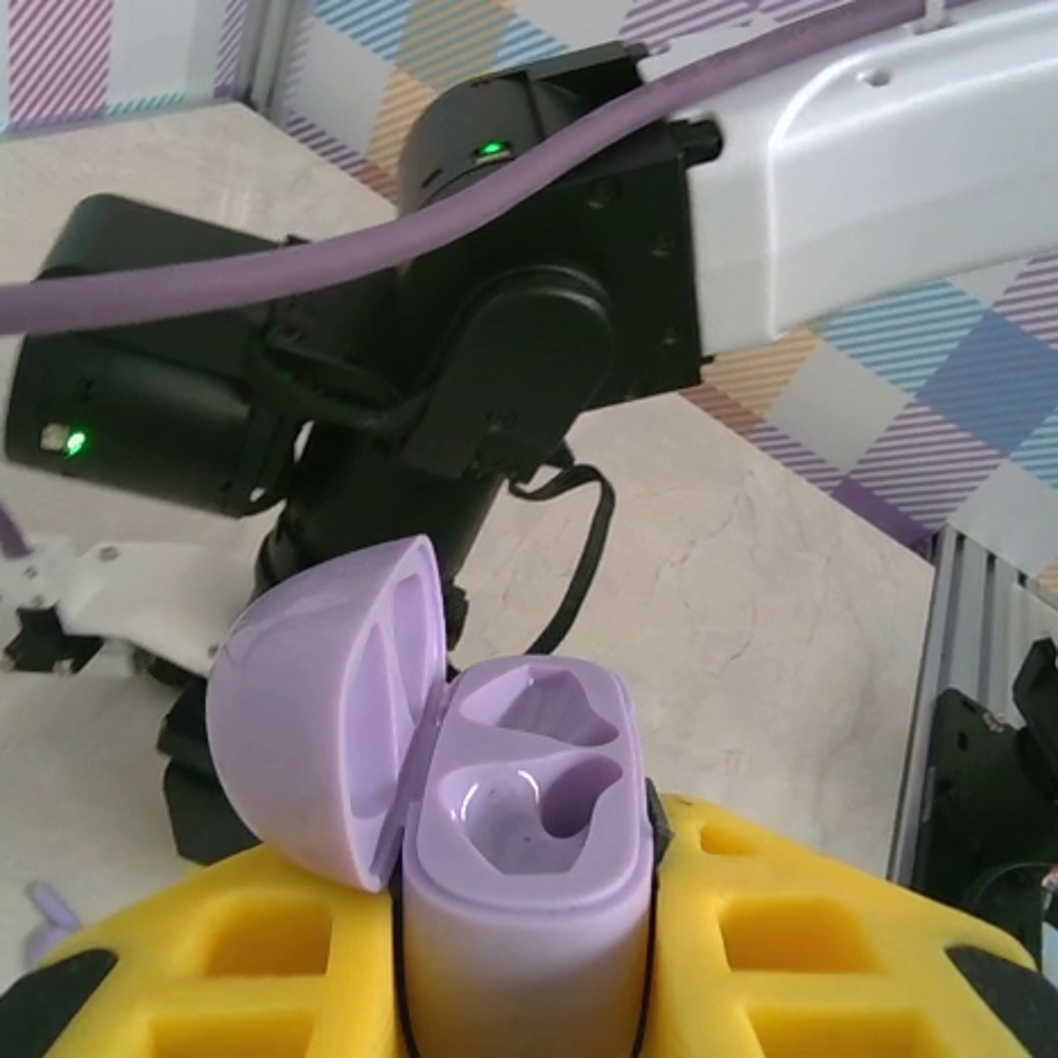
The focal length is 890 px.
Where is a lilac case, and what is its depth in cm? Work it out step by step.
Pixel: (500, 776)
Edges: (299, 574), (637, 1018)
Span in the image = √((637 − 299)² + (1018 − 574)²) = 558 px
Physical span ≈ 4.7 cm
Distance from the camera = focal length × physical span ÷ span in the image = 890 × 4.7 ÷ 558 = 7.5 cm
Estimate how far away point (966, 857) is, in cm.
47.0
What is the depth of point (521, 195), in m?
0.168
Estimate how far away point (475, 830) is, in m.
0.076
